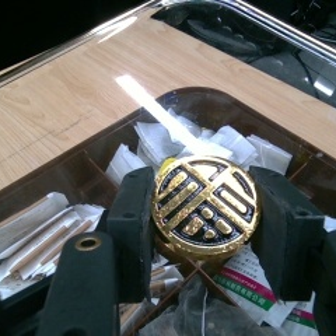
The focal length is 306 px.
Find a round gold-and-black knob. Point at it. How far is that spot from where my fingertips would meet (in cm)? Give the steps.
Where the fingertips would meet: pixel (198, 185), depth ≈ 11.2 cm
Round gold-and-black knob: pixel (204, 206), depth ≈ 8.9 cm
Forward = object depth - fingertip depth = 8.9 - 11.2 = -2.3 cm
Right of the fingertips ≈ 0.0 cm
Down from the fingertips ≈ 0.5 cm
Total distance = √(forward² + right² + down²) = √((-2.3)² + 0.0² + 0.5²) = 2.4 cm
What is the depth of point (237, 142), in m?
0.25
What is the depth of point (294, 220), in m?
0.07
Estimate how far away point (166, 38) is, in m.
0.45
